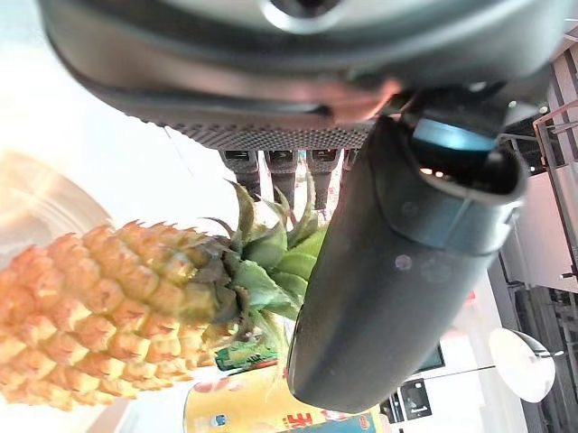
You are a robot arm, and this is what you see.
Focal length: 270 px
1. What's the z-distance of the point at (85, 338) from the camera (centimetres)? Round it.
11 cm
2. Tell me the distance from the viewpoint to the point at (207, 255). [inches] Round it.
5 in
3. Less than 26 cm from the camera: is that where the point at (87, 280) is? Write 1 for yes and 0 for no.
1
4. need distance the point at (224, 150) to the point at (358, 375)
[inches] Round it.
3 in
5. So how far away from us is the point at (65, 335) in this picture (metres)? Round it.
0.11 m
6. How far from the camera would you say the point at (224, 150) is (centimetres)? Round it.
9 cm
